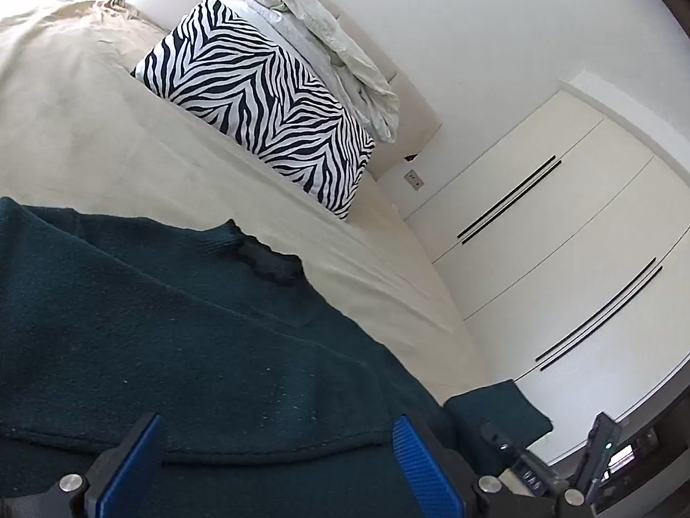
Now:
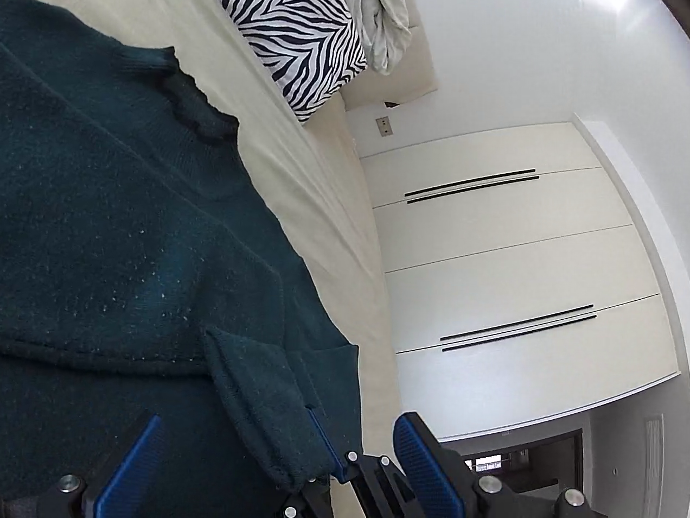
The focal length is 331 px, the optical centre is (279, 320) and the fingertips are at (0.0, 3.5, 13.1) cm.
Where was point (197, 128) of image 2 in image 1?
[273, 277]
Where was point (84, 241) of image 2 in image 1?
[237, 385]
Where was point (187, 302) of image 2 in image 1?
[312, 407]
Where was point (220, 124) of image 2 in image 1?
[287, 265]
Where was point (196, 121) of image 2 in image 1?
[271, 272]
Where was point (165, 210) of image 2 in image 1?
[278, 349]
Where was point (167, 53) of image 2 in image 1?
[231, 227]
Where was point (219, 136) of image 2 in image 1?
[291, 276]
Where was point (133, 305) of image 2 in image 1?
[278, 418]
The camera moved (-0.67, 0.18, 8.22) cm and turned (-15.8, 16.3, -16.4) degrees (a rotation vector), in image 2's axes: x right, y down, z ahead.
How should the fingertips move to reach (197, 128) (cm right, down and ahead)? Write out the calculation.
In image 1: (273, 277)
Lens distortion: too large to triangulate
Depth ~ 21.0 cm
Right of the camera ~ -6.1 cm
Down from the camera ~ -14.3 cm
Offset = (right, down, depth) - fingertips = (-6.1, -14.3, 21.0) - (0.0, 3.5, 13.1) = (-6.1, -17.8, 7.9) cm
Is that point where the fingertips would close? no
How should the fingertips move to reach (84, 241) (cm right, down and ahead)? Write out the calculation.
In image 1: (237, 385)
Lens distortion: too large to triangulate
Depth ~ 12.7 cm
Right of the camera ~ -8.7 cm
Down from the camera ~ -3.6 cm
Offset = (right, down, depth) - fingertips = (-8.7, -3.6, 12.7) - (0.0, 3.5, 13.1) = (-8.7, -7.1, -0.4) cm
Is that point where the fingertips would close? no
